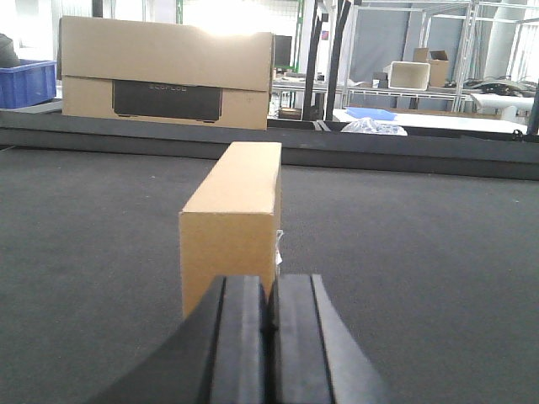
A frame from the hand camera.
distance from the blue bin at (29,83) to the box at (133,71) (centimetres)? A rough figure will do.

Best guess: 100cm.

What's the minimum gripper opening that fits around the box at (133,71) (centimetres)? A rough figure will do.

21cm or so.

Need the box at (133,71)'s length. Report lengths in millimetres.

Around 469mm long.

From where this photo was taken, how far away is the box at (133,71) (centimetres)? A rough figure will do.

93cm or so.

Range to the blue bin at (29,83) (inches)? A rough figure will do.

It's about 66in away.

